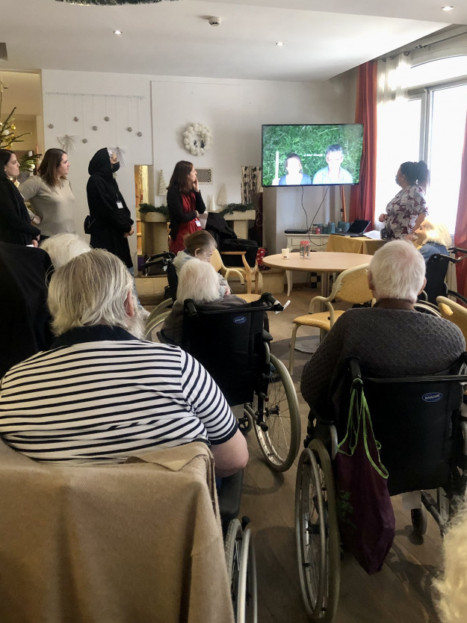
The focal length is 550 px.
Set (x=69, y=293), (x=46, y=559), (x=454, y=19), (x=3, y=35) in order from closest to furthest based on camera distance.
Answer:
(x=46, y=559)
(x=69, y=293)
(x=454, y=19)
(x=3, y=35)

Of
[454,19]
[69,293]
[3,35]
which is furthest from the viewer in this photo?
[3,35]

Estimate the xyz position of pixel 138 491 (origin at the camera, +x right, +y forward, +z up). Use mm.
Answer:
(-144, 851, -272)

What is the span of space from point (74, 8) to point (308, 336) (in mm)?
3245

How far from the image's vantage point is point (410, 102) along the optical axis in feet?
19.9

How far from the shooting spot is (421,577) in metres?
1.85

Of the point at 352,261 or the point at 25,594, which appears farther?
the point at 352,261

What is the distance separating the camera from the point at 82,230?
694 centimetres

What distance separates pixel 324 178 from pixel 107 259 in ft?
19.1

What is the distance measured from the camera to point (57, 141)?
655cm

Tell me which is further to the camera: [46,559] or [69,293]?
[69,293]

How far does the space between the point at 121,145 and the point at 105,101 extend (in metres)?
0.56

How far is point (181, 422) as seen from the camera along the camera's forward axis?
3.77 feet

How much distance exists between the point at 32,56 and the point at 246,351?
5.12 m

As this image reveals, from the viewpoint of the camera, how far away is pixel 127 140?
22.3ft

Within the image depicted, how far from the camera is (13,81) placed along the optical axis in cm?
736

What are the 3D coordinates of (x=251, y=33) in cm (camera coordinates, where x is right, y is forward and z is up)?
(17, 494, 259)

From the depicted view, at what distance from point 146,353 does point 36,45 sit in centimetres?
528

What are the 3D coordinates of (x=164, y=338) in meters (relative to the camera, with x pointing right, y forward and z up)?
(-0.29, 2.32, -0.11)

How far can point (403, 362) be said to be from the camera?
4.91 ft

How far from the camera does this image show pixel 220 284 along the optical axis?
2.38m

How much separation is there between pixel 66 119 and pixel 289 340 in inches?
160
